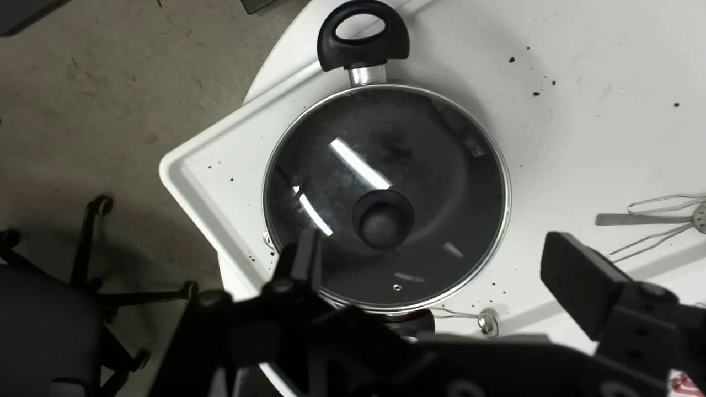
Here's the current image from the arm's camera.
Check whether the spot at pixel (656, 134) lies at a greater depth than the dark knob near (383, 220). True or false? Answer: True.
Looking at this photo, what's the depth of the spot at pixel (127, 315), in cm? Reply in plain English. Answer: The spot at pixel (127, 315) appears at a camera distance of 168.9 centimetres.
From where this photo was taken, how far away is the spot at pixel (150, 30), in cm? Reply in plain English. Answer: The depth of the spot at pixel (150, 30) is 122.2 centimetres.
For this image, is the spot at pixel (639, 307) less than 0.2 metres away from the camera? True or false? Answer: True.
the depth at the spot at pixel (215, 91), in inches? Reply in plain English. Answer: Measured from the camera, the spot at pixel (215, 91) is 50.6 inches away.
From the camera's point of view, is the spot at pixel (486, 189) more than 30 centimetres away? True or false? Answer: True.
